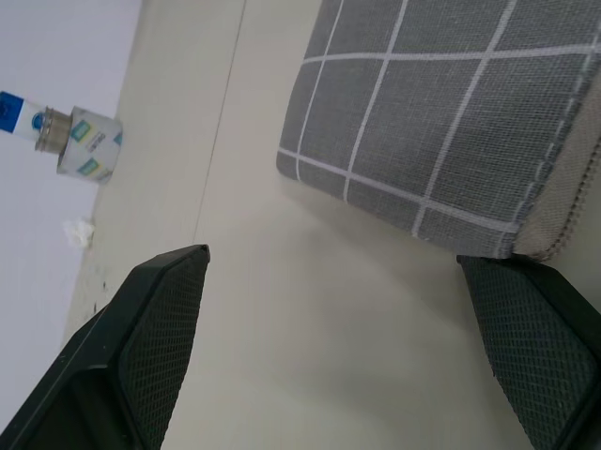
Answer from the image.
Weighing the spot at pixel <500, 278> against the spot at pixel <226, 55> for camera distance, the nearer is the spot at pixel <500, 278>.
The z-distance from the camera to the spot at pixel <469, 195> is 7.9 cm.
In camera coordinates, the pouch @ <441, 113> has a depth of 8.6 cm.
Between the spot at pixel <369, 202> and the pouch @ <441, 113>, the distance is 3.3 cm.
The actual distance between the spot at pixel <235, 53> and the spot at pixel <226, 55> is close to 1.4 cm.
Comparing how far the spot at pixel <369, 202> and the spot at pixel <235, 53> are from the camera, the nearer is the spot at pixel <369, 202>.
Measured from the camera, the farther of the spot at pixel <393, 423> and the spot at pixel <485, 326> is the spot at pixel <393, 423>.
The vector from the spot at pixel <469, 195> to the spot at pixel <485, 326> has a length of 2.9 cm.
